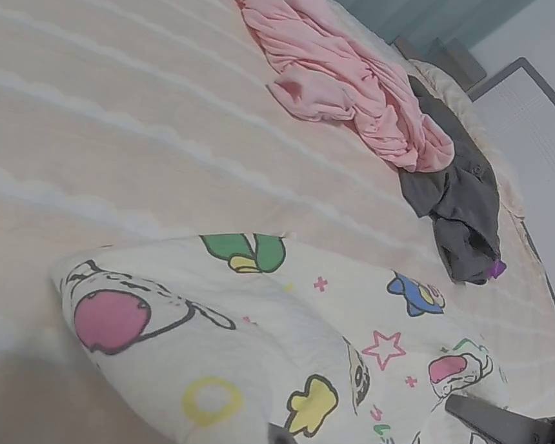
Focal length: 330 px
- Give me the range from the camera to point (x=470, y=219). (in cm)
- 47.9 cm
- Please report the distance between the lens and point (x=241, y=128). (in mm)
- 298 mm
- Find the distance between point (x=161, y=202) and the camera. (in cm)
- 20.1 cm
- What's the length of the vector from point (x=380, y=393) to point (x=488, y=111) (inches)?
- 69.7 in
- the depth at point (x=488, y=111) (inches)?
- 58.6 in
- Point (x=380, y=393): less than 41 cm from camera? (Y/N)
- Y
